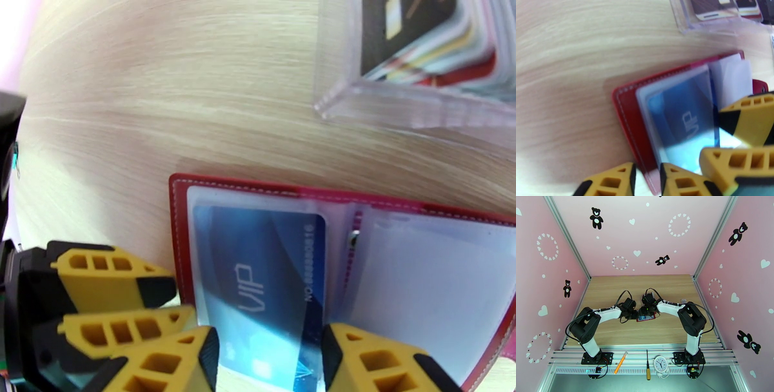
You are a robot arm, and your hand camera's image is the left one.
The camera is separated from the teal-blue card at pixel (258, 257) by 4 in.
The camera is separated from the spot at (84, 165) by 6 in.
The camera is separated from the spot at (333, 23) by 3 in.
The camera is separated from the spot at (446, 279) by 3 in.
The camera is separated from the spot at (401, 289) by 3 in.
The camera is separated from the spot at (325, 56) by 3 in.
